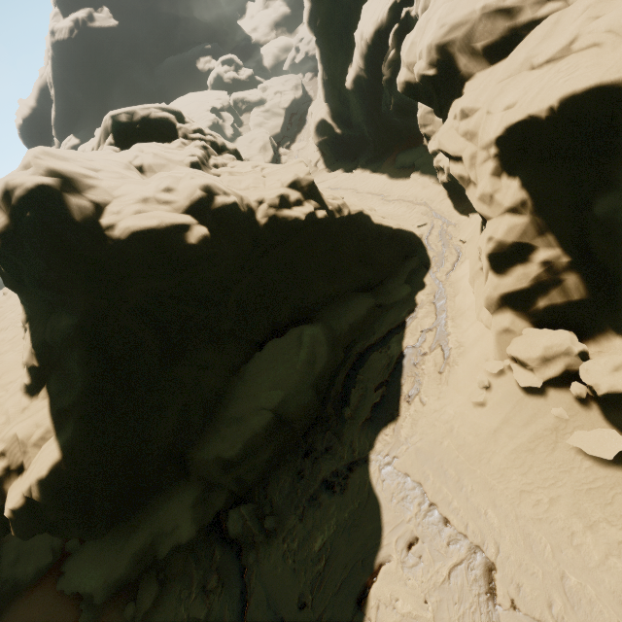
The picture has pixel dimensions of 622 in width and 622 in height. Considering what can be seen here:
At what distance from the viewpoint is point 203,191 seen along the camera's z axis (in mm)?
9602

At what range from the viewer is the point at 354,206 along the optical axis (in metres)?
14.9

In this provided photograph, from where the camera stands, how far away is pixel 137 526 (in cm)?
1084

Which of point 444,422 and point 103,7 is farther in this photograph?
point 103,7

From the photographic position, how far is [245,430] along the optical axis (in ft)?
35.9

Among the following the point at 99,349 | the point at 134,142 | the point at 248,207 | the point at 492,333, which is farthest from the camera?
the point at 134,142

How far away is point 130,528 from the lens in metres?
10.8

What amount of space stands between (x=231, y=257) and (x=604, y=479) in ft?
38.7

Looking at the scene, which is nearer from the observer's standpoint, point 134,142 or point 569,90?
point 569,90

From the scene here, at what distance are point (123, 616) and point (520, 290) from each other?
52.0 ft

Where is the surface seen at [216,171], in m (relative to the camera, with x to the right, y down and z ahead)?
(-4.11, -6.05, 13.49)

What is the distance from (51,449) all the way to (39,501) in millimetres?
1369

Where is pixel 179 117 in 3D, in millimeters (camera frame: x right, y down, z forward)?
(-6510, -9585, 15375)

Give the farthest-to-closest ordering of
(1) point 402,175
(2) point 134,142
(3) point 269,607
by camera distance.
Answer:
1. (1) point 402,175
2. (2) point 134,142
3. (3) point 269,607

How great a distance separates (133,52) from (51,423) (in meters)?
82.3

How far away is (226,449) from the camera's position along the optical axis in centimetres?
1075

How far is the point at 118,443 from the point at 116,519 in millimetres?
2793

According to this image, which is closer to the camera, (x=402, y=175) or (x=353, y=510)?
(x=353, y=510)

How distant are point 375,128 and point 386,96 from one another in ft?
18.4

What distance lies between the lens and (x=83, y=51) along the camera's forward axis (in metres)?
59.2

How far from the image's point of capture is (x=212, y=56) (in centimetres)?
6022

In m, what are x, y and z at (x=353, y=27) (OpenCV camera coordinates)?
(3.75, -25.12, 27.58)

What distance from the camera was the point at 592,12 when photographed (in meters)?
8.10
